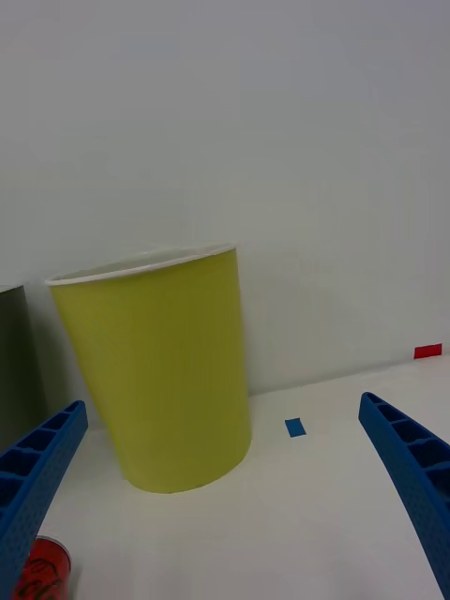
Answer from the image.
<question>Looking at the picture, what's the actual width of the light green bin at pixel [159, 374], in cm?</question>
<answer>16.7 centimetres.</answer>
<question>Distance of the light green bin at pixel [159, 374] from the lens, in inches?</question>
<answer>13.3 inches.</answer>
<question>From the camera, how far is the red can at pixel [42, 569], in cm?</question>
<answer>25.2 centimetres.</answer>
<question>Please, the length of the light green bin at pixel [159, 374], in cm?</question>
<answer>27.8 centimetres.</answer>
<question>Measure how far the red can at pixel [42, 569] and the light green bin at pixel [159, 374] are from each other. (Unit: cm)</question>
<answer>16.0 centimetres.</answer>
